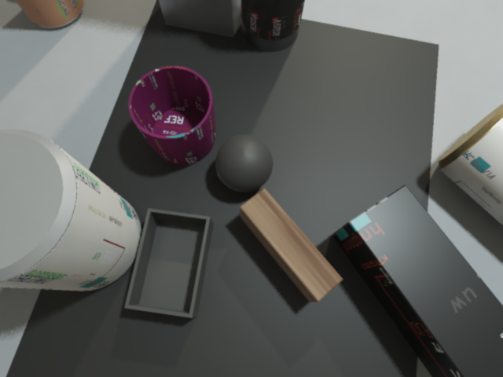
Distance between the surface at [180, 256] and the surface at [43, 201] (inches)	4.6
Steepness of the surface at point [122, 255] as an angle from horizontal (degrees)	90
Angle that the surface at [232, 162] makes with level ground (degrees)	30
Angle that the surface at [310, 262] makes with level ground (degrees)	0
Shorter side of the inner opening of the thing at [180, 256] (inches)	1.6
